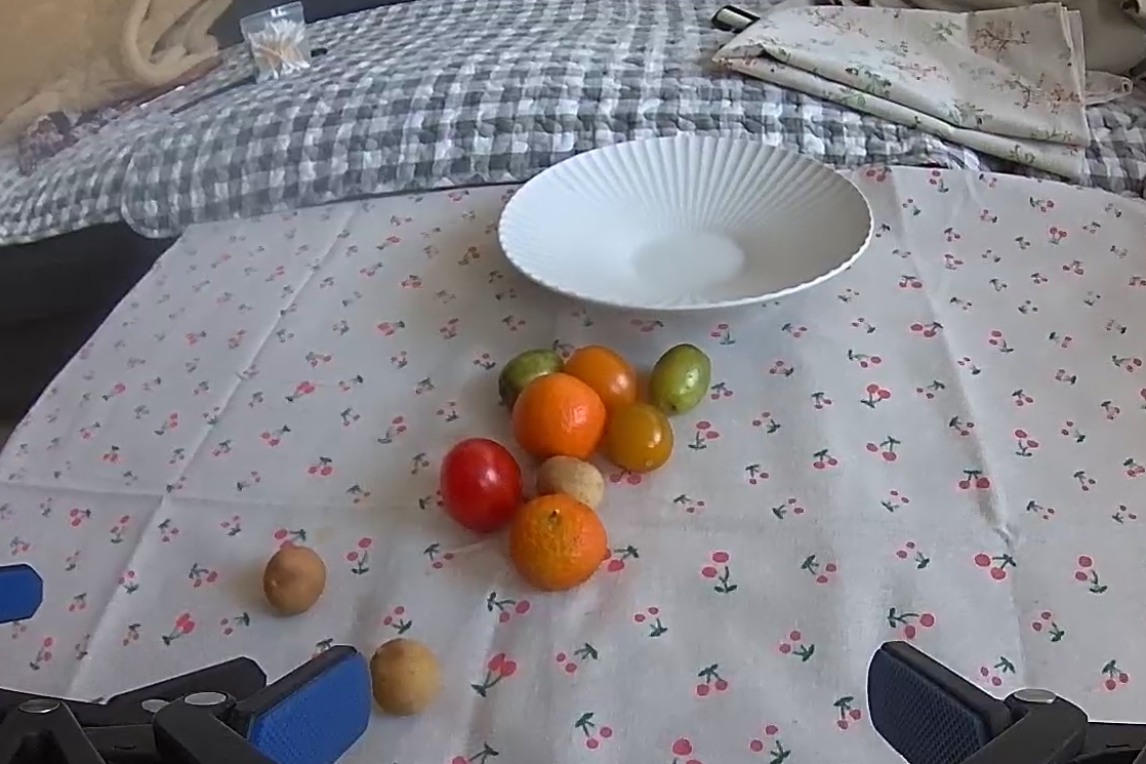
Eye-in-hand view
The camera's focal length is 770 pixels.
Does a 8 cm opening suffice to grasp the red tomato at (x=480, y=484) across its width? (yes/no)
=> yes
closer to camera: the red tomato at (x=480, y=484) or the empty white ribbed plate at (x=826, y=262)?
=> Closer: the red tomato
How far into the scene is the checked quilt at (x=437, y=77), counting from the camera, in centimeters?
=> 57.9 cm, roughly.
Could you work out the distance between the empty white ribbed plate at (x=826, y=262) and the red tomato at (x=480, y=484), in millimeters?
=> Looks like 220 mm.
